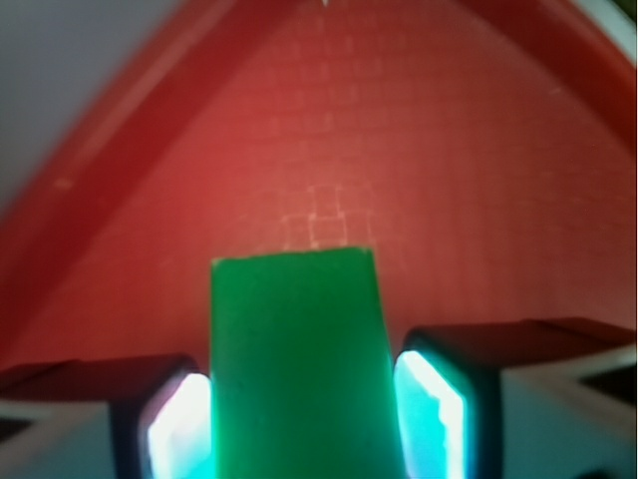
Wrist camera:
Prompt: Can you tell how far point (181, 330) is from the camera? [cm] Format: JSON
Response: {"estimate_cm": 10.9}

Prompt: Range to point (618, 188)? [cm] Format: JSON
Response: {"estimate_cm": 10.7}

Prompt: What's the range from the camera to point (395, 305)? [cm] Format: JSON
Response: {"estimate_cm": 10.6}

